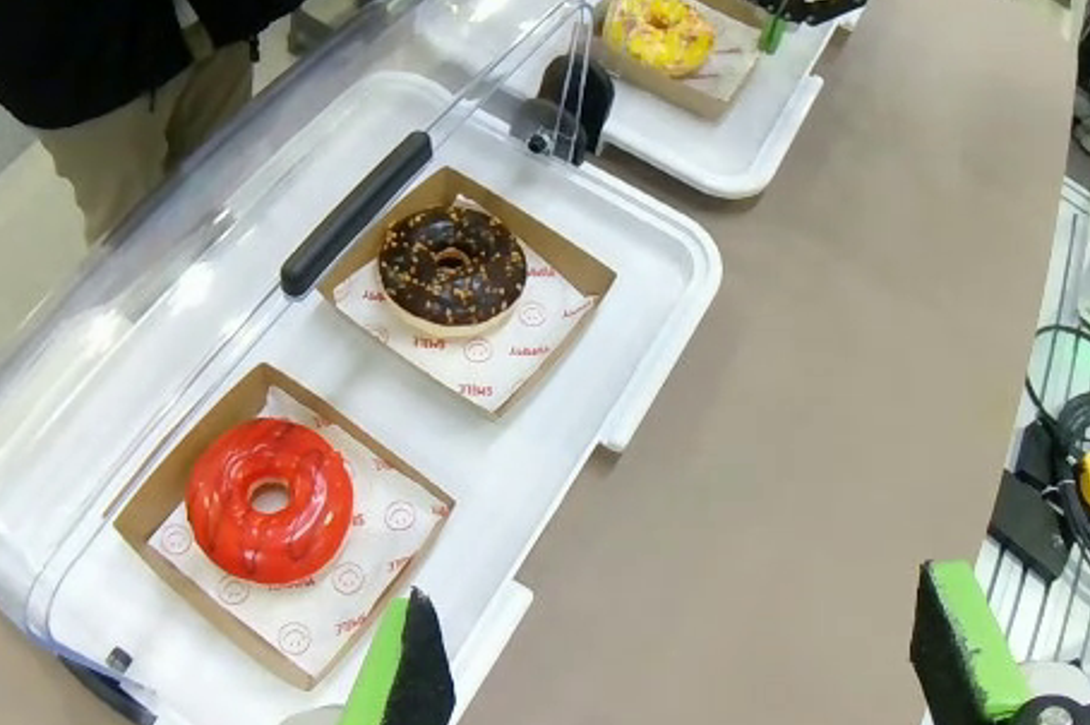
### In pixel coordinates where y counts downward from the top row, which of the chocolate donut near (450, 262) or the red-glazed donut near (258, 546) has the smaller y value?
the chocolate donut

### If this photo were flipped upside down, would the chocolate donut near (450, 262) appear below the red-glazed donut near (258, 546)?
yes

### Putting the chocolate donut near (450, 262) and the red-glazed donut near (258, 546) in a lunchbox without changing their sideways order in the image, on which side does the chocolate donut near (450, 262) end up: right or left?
right

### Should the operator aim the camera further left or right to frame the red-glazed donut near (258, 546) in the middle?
left

